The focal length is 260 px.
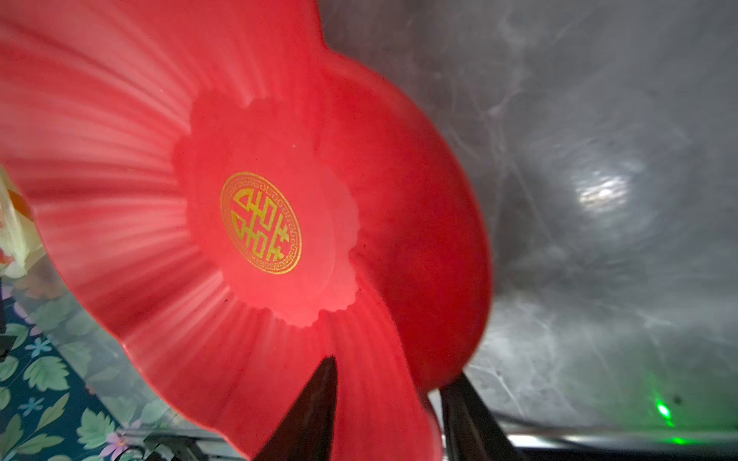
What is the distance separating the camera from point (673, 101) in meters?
0.07

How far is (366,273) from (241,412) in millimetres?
122

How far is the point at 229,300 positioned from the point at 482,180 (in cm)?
19.2

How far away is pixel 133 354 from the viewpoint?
0.588ft

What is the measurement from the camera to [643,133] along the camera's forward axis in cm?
7.5

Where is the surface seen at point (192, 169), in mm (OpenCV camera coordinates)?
(-124, -32, 167)

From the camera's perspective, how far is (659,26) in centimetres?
6.6

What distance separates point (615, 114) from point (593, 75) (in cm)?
1.3

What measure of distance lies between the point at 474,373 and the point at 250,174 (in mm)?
154

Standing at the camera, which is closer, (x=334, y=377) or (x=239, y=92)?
(x=334, y=377)

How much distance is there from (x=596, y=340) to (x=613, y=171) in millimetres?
63

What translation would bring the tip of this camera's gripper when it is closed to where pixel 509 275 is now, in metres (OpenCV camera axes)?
(0.052, -0.031, 0.011)

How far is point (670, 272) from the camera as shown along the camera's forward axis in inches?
3.34

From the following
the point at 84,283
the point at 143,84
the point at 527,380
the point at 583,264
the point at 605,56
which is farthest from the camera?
the point at 84,283

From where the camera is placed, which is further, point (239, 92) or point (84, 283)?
point (84, 283)

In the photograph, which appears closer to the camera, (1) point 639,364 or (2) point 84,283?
(1) point 639,364

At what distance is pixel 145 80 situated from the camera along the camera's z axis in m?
0.14

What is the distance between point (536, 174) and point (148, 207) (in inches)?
9.14

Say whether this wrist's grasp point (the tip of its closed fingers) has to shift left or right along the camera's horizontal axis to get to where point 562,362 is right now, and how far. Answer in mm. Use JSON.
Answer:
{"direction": "right", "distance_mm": 77}

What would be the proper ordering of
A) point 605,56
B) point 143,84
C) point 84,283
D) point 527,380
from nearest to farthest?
1. point 605,56
2. point 527,380
3. point 143,84
4. point 84,283

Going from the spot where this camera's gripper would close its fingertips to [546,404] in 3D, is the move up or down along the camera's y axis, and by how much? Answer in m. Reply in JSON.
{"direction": "down", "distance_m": 0.029}

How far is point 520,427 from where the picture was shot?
0.13 m

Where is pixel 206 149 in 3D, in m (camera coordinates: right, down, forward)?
(-0.106, -0.041, 0.154)

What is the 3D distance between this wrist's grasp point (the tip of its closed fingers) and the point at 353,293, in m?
0.05

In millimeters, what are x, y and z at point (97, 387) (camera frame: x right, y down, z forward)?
(-540, 288, 487)

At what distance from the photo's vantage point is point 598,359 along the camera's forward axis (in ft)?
0.34

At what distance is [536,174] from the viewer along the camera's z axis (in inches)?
3.51
